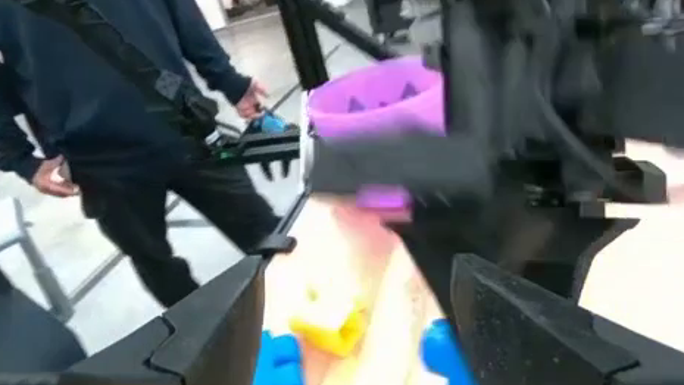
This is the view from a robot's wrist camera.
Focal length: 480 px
Which has the larger distance to the camera, the surface at column 464, row 247 or the surface at column 62, row 274?
Options: the surface at column 464, row 247 | the surface at column 62, row 274
Answer: the surface at column 62, row 274
Which has the larger distance to the camera, the surface at column 446, row 159 or the surface at column 527, row 84?
Options: the surface at column 527, row 84 | the surface at column 446, row 159
Answer: the surface at column 527, row 84
Which has the larger distance to the camera, the surface at column 547, row 83 or the surface at column 680, row 99?
Options: the surface at column 547, row 83 | the surface at column 680, row 99
Answer: the surface at column 547, row 83
